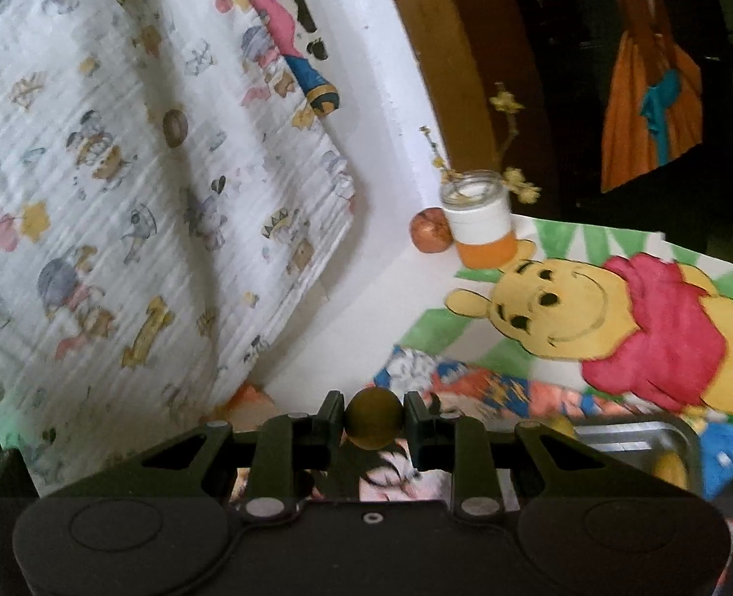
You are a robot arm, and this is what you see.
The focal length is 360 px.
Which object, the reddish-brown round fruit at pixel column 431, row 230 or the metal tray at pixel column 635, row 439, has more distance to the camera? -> the reddish-brown round fruit
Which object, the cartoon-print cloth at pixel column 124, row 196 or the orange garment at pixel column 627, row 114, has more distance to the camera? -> the orange garment
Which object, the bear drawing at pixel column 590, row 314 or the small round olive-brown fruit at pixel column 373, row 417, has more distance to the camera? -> the bear drawing
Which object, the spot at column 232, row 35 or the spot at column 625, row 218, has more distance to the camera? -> the spot at column 625, row 218
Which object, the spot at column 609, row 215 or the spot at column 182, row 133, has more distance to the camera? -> the spot at column 609, row 215
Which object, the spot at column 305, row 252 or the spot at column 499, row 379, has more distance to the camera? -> the spot at column 305, row 252
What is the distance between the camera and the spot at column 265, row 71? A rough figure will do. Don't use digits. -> three hundred fourteen millimetres
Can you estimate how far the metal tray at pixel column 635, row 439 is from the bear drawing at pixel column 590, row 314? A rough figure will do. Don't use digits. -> one hundred fifty-eight millimetres
